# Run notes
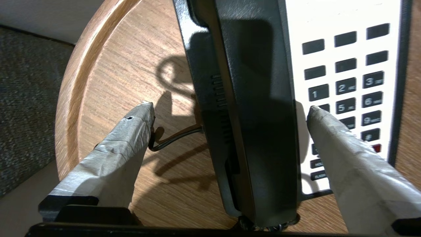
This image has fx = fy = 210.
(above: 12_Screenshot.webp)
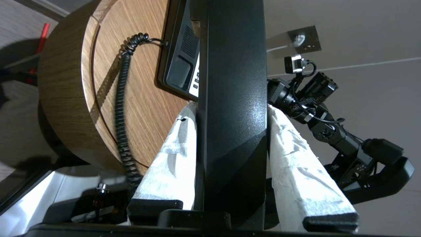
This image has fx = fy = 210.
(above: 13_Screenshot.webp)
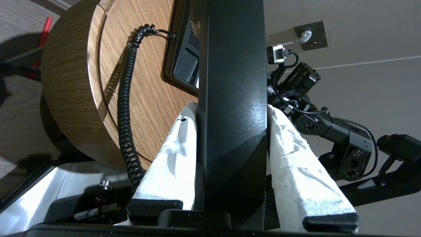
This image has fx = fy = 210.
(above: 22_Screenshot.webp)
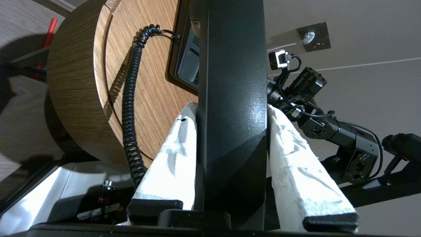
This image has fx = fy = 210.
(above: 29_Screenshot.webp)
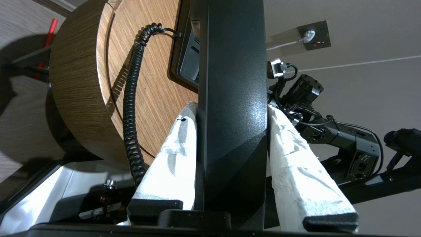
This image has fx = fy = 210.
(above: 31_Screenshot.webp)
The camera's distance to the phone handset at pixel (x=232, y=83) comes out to 0.097 m.
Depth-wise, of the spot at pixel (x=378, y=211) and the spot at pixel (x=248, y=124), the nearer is the spot at pixel (x=248, y=124).
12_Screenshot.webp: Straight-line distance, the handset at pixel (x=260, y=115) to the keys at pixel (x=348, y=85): 0.060 m.
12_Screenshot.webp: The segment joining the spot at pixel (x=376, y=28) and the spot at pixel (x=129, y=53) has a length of 0.177 m.
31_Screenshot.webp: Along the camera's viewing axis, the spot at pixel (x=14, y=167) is 0.640 m out.
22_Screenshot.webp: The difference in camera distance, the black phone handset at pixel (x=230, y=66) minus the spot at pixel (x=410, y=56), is -0.723 m.
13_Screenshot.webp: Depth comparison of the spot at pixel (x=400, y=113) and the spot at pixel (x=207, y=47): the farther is the spot at pixel (x=400, y=113).
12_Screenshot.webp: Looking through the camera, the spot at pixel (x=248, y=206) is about 0.156 m away.
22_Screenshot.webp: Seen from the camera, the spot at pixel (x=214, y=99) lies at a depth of 0.102 m.
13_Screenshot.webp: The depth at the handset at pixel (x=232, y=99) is 0.098 m.
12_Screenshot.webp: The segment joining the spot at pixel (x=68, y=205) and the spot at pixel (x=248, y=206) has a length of 0.118 m.
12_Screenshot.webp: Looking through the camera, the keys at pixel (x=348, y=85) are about 0.131 m away.
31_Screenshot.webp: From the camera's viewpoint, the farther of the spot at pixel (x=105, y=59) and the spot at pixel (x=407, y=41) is the spot at pixel (x=407, y=41).
